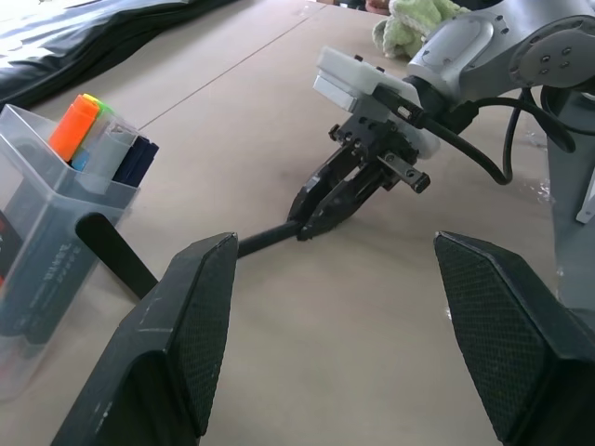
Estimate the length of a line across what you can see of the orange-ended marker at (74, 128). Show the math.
Real size ~ 1.4 cm
Edge pixels: (61, 120), (85, 135)
Size in the image = sqrt((85 - 61)**2 + (135 - 120)**2) = 28 px
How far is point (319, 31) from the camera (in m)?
0.580
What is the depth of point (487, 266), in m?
0.074
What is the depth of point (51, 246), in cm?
15.8
